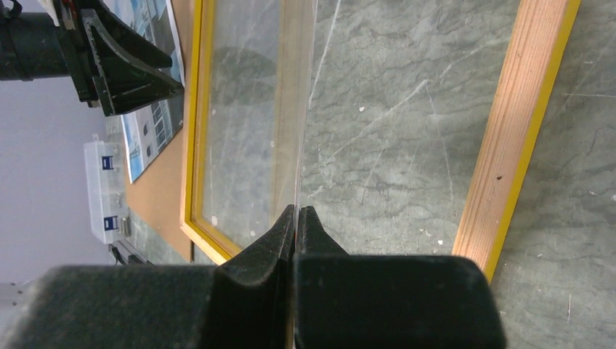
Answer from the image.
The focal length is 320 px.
Seen from the camera, the spot at [556, 283] lies at a depth of 14.1 cm.
The camera is separated from the spot at [11, 142] by 61.7 cm.
From where the picture was taken, the spot at [558, 47] is about 13.4 cm away.
In this image, the depth of the spot at [39, 180] is roughly 65.5 cm.
